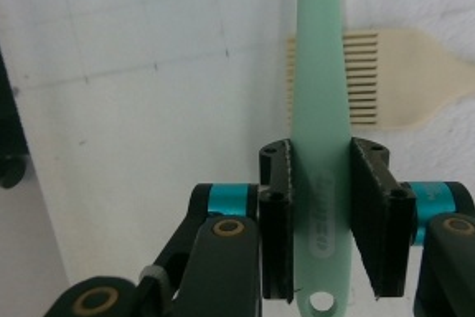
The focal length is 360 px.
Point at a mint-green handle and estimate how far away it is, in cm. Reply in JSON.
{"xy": [320, 127], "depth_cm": 9.4}
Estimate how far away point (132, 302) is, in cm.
5.4
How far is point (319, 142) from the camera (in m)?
0.094
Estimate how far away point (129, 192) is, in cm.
12.3
